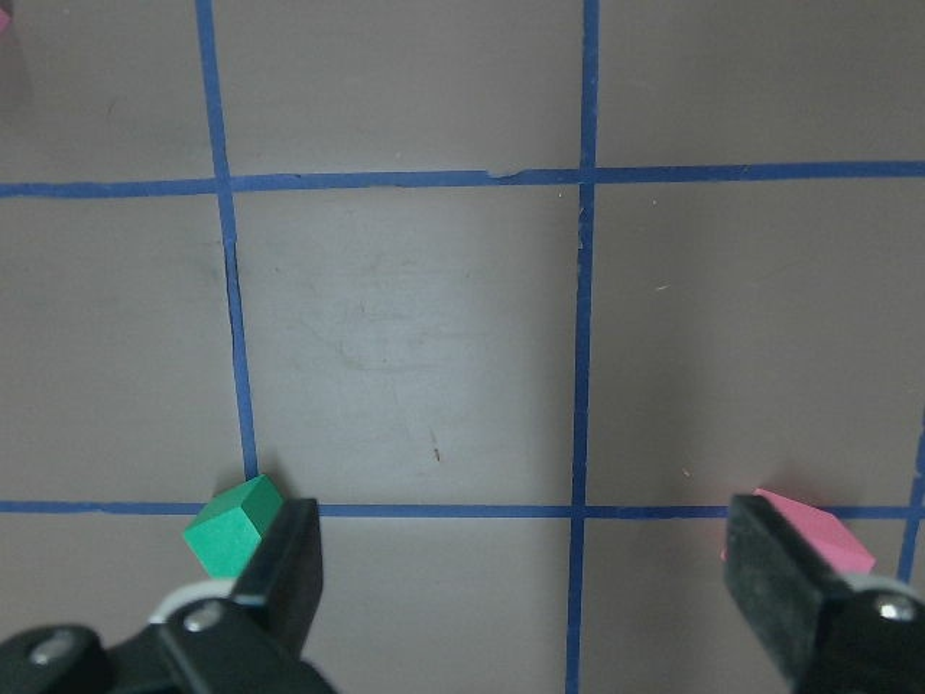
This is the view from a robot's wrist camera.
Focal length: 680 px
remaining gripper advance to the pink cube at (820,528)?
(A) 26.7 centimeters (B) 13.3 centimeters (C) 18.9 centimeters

A

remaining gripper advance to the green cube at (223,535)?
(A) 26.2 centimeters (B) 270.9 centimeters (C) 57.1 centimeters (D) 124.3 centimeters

A

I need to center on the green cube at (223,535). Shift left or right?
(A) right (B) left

B

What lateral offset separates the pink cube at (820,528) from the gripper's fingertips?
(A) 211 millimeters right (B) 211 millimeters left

A

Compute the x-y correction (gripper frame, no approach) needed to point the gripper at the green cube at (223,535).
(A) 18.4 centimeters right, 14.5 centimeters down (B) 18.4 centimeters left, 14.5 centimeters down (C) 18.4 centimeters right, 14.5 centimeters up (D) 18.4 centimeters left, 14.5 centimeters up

B

